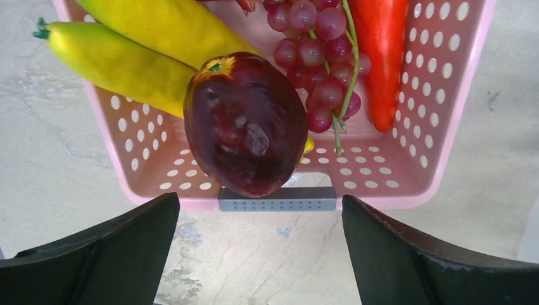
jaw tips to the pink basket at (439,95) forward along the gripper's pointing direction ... 0.05 m
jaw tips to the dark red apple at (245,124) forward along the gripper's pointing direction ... 0.02 m
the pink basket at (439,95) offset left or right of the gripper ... 0.11 m right
